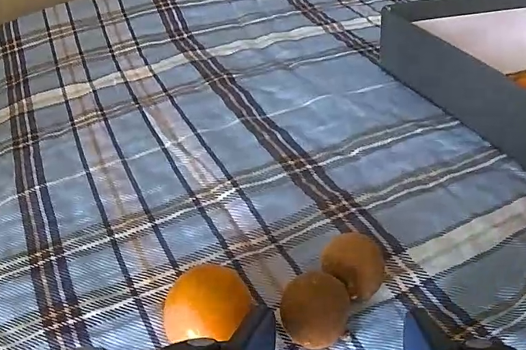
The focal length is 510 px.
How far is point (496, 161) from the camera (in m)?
0.252
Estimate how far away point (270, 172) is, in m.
0.237
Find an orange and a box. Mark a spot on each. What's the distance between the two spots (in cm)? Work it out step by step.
Orange: at (206, 303), depth ≈ 15.3 cm
Box: at (453, 51), depth ≈ 25.6 cm
Gap across the image ≈ 15.0 cm
Depth gap = 25.6 - 15.3 = 10.3 cm
Total distance = sqrt(gap across the image^2 + depth gap^2) = sqrt(15.0^2 + 10.3^2) = 18.2 cm
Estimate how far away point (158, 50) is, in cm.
33.0
